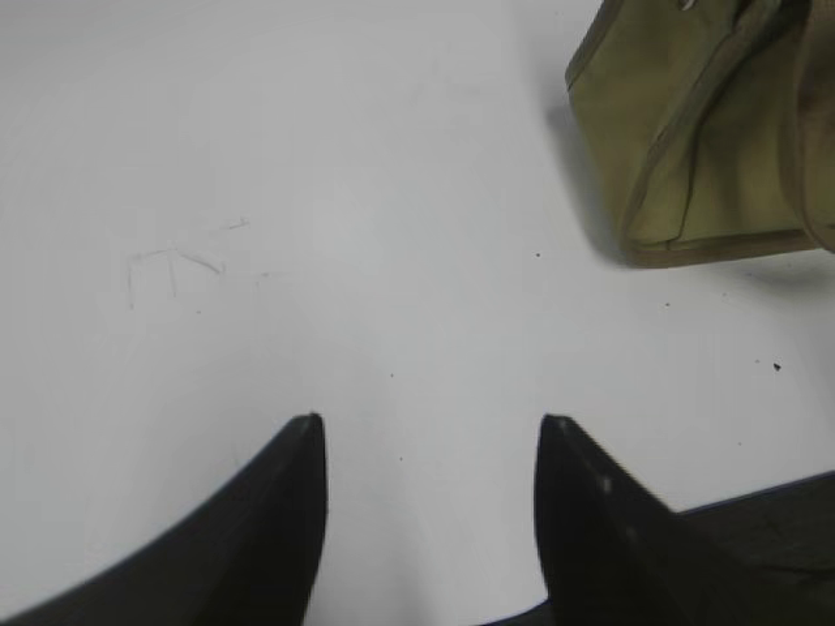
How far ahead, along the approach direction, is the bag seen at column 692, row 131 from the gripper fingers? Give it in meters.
0.218

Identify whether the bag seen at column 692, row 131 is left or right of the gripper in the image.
right

